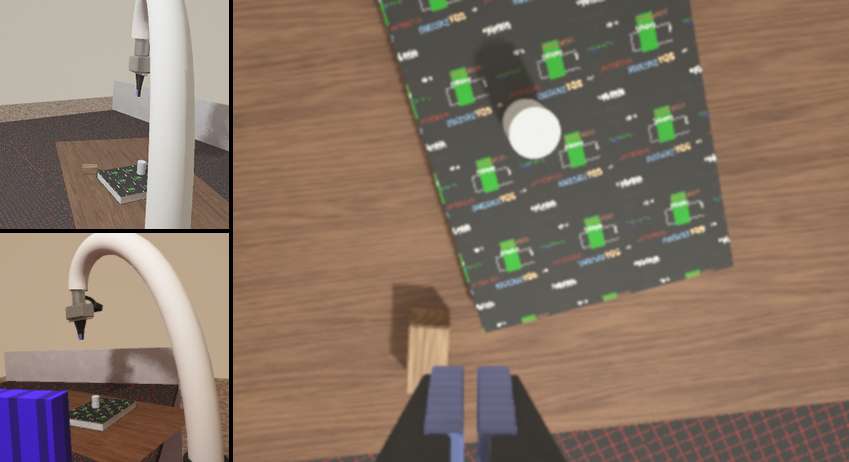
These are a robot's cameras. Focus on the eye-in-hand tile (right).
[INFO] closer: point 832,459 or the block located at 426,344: block located at 426,344
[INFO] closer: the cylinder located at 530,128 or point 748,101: cylinder located at 530,128
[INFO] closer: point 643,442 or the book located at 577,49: book located at 577,49
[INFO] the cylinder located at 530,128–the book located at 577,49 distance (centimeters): 6.3
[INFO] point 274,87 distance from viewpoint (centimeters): 33.7
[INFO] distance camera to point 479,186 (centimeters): 35.2
